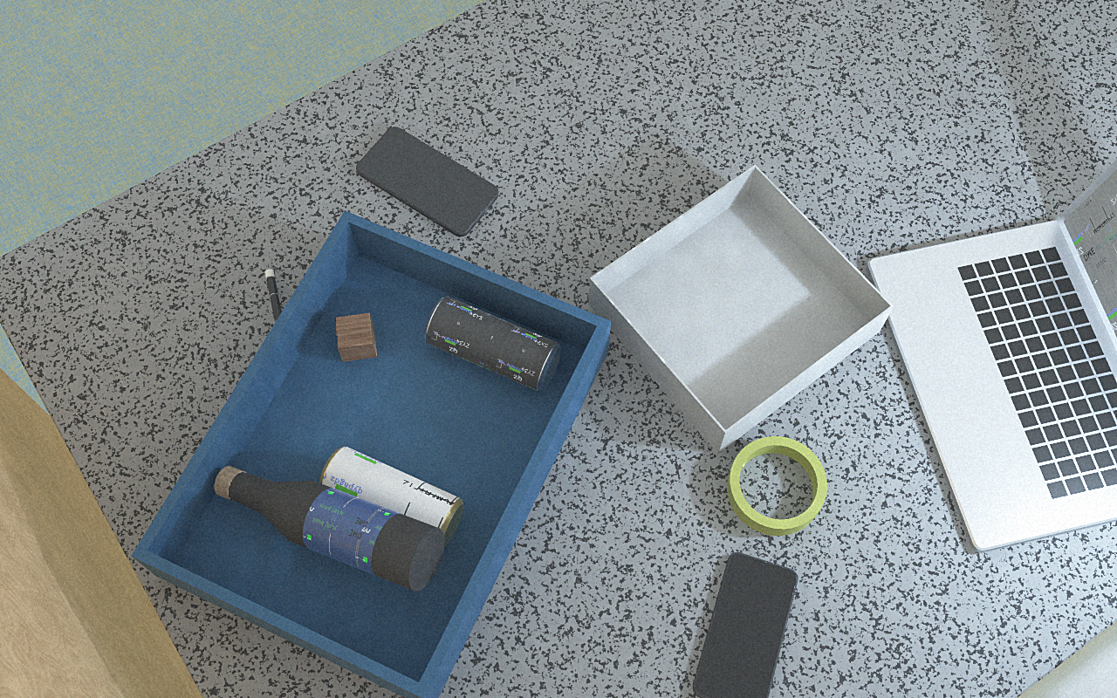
the bin at (737, 306) distance from viewpoint - 4 ft
estimated depth of pixel (406, 522) - 4 ft
lens-to-phone at (745, 629) distance - 4 ft
pixel (434, 141) or pixel (796, 660) farther away - pixel (434, 141)
direct distance the bin at (737, 306)–the phone at (745, 629) - 1 ft
the bottle at (341, 526)/pixel (40, 325) farther from lens - pixel (40, 325)
distance from camera to pixel (928, 309) - 4 ft
